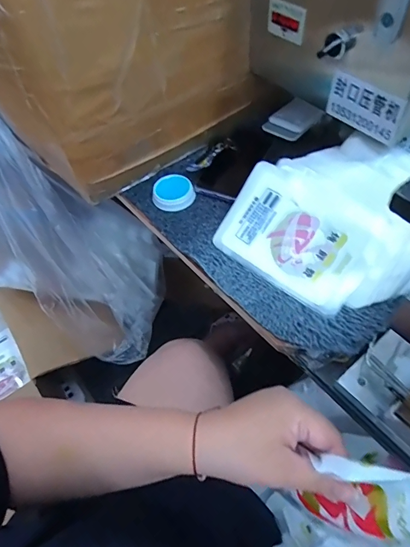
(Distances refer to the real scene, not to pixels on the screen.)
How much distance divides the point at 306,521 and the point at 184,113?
576 mm

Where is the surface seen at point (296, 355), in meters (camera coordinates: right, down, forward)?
(0.106, 0.095, 0.460)

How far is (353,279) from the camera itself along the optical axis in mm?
472

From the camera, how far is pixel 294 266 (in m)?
0.497

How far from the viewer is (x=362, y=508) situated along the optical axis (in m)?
0.301

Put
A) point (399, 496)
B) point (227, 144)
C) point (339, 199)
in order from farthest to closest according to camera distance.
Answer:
point (227, 144) > point (339, 199) > point (399, 496)

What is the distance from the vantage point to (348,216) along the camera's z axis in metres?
0.490

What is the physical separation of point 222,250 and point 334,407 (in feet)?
0.933

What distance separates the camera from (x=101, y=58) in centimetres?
46.4

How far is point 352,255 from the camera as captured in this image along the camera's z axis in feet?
1.571

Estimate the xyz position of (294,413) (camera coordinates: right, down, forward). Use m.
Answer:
(0.072, 0.111, 0.315)

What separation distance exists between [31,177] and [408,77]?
568mm

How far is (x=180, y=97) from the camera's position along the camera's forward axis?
21.48 inches

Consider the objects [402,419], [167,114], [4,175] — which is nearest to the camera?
[402,419]

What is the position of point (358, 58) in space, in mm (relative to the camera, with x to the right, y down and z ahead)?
(175, -244, 449)

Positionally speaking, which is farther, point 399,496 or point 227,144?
point 227,144

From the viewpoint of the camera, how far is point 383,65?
43.3 centimetres

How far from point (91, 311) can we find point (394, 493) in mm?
667

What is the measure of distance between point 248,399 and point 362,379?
151mm

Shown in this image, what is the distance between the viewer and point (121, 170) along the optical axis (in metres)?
0.577

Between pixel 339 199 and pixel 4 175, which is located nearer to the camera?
pixel 339 199

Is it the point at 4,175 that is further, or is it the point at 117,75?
the point at 4,175

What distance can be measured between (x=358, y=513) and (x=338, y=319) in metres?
0.208
